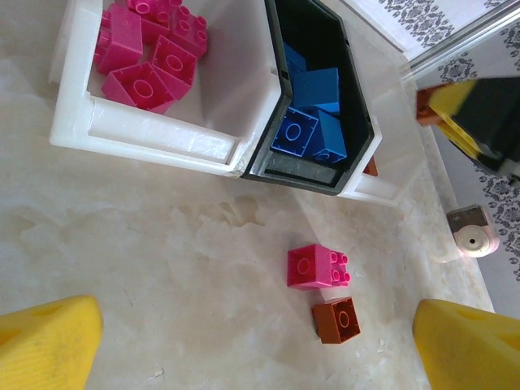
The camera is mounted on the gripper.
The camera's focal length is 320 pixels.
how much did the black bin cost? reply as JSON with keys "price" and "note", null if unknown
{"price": null, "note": "can't tell the price from the photo"}
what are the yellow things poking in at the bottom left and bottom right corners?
They're the fingers of the gripper the camera is mounted on.
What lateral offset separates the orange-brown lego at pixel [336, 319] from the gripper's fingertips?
66mm right
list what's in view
Pink, blue and brown toy bricks, white and black bins, yellow gripper fingers, a small white and brown object at the right, and a patterned wall behind a marbled surface.
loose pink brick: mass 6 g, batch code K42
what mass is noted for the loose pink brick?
It's noted as 6 g.
